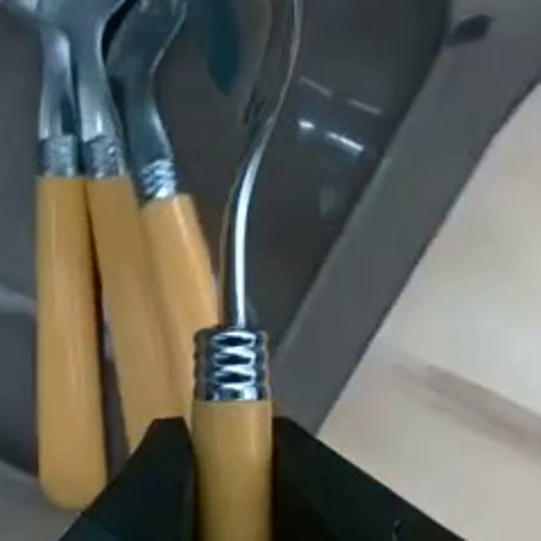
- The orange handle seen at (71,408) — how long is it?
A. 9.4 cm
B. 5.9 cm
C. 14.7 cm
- A
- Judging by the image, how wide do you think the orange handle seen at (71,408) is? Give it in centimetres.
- 1.7 cm.
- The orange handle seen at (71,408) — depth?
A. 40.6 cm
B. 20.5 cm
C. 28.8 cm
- B
